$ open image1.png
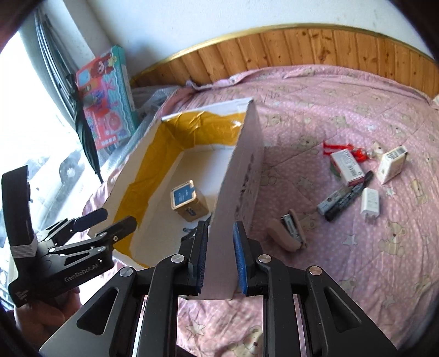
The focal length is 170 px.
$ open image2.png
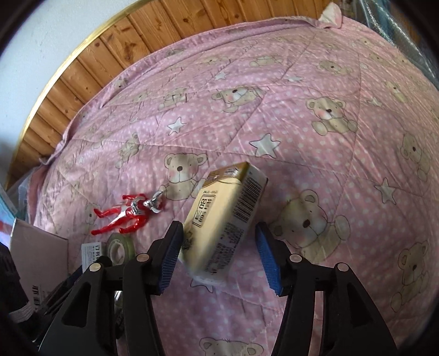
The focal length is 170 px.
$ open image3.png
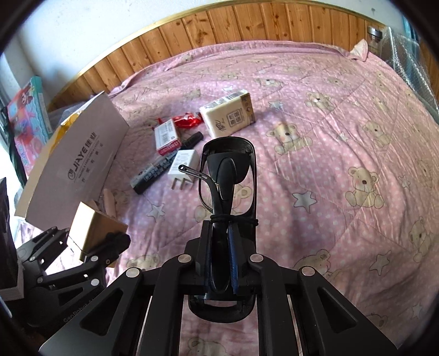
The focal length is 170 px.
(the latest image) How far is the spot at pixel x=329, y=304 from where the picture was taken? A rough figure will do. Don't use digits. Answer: Forty-three millimetres.
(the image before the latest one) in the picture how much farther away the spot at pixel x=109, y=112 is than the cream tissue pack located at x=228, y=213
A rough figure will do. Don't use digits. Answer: Two hundred fifty-four millimetres.
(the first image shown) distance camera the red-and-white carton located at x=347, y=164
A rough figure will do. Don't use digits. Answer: Two hundred twenty-four millimetres.
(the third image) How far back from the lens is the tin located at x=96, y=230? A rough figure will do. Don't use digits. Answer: One hundred eighteen millimetres.
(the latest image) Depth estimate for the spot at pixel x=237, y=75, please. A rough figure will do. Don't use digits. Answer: Three hundred seventy-four millimetres.
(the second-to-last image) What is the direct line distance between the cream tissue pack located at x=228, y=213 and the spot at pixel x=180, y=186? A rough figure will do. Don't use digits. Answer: Eighty-three millimetres.
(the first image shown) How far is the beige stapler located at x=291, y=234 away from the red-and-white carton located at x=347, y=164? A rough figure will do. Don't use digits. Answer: One hundred fifty-six millimetres.
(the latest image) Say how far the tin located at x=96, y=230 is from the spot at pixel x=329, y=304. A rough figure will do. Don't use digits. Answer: One hundred seventy millimetres.
